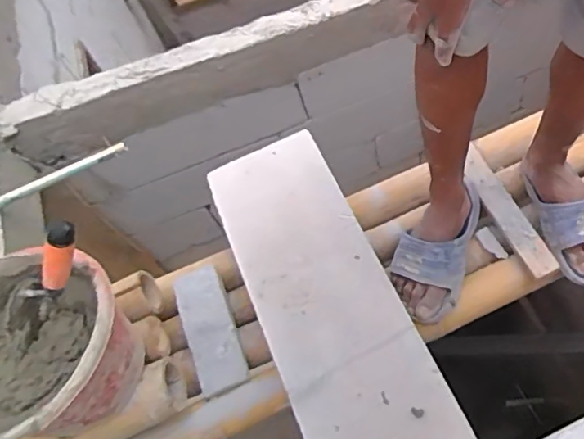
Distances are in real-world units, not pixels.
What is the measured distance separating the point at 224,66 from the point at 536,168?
849 millimetres

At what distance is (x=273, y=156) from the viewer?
0.98m

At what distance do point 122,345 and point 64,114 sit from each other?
0.80 meters

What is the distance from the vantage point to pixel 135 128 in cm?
145.2

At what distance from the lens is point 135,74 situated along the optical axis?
4.517 ft

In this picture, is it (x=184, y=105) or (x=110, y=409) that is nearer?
(x=110, y=409)

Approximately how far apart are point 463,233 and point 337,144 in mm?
914

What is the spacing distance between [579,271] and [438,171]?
0.28 m

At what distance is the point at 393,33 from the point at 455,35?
993mm

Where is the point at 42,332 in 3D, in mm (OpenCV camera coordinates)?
(-292, 134, 753)

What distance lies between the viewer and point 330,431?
0.74 meters

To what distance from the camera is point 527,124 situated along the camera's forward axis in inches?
36.75

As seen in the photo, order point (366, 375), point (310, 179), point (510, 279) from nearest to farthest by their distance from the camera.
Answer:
point (366, 375) < point (510, 279) < point (310, 179)

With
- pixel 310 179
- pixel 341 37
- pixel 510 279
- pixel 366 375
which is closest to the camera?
pixel 366 375

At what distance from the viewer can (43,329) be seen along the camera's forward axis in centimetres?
75.4

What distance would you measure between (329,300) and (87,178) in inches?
36.77

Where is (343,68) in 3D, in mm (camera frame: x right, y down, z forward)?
(149, -418, 1487)

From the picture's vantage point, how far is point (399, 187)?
98.6cm

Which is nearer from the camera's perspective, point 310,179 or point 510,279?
point 510,279

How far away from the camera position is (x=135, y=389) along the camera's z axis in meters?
0.81

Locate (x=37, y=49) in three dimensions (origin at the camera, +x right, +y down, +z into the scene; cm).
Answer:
(-73.6, -51.4, 178.9)

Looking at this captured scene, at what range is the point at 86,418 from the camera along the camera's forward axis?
0.76 meters

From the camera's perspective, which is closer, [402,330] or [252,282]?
[402,330]
